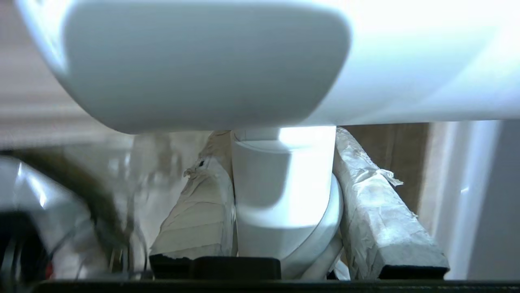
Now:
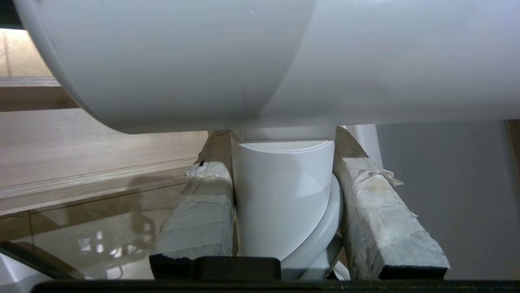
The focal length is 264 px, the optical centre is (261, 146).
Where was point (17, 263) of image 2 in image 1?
[41, 182]
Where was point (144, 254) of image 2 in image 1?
[171, 181]
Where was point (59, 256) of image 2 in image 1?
[88, 171]
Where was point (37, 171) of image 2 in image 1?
[54, 86]
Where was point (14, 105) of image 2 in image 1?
out of view
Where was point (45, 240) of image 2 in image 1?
[74, 153]
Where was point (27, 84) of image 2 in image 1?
out of view
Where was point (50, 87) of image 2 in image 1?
out of view
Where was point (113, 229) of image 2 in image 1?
[141, 152]
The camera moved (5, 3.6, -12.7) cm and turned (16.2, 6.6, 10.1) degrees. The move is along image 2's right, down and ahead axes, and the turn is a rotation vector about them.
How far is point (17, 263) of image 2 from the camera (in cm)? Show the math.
Match in image 1: (41, 182)
Lens distortion: small
Without the rotation = (41, 182) rotated by (-16.2, -6.6, -10.1) degrees = (-28, 326)
Parallax in y = 326 − 263 = 63 px
Pixels from centre = 326 − 146 = 180 px
Depth = (focal length × move down − pixels from centre × move ahead) / parallax = (264 × 3.6 − 180 × (-12.7)) / 63 = (950.4 − (-2286)) / 63 = 3236.4 / 63 = 51.4 cm
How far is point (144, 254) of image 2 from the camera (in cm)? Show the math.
Match in image 1: (171, 181)
Lens distortion: small
Without the rotation = (171, 181) rotated by (-16.2, -6.6, -10.1) degrees = (141, 287)
Parallax in y = 287 − 254 = 33 px
Pixels from centre = 287 − 146 = 141 px
Depth = (focal length × move down − pixels from centre × move ahead) / parallax = (264 × 3.6 − 141 × (-12.7)) / 33 = (950.4 − (-1790.7)) / 33 = 2741.1 / 33 = 83.1 cm
